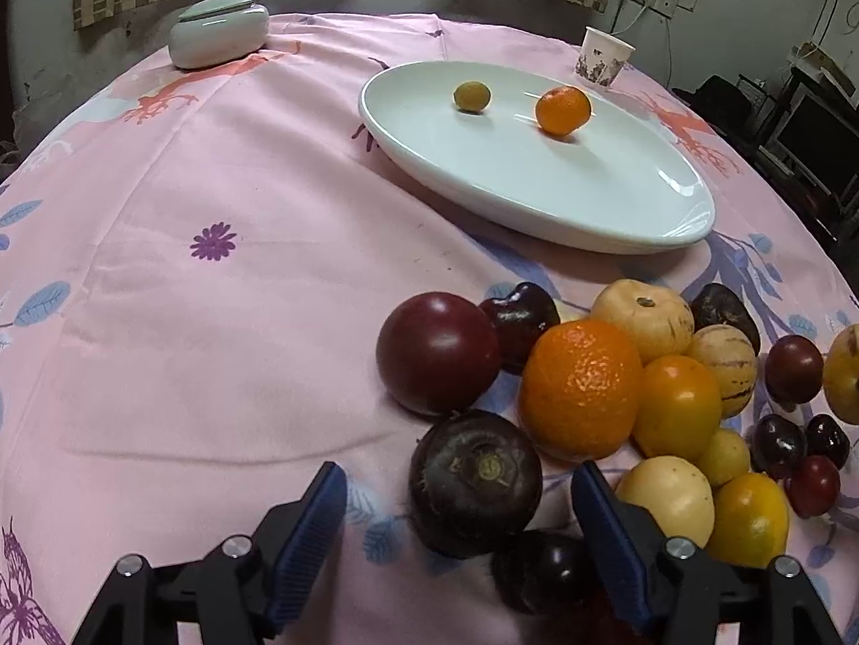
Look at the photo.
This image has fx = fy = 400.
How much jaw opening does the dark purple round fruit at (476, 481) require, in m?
0.038 meters

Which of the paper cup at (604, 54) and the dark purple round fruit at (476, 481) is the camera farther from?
the paper cup

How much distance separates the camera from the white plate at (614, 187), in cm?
25.2 centimeters

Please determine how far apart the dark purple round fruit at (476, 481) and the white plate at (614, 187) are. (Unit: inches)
9.5 inches

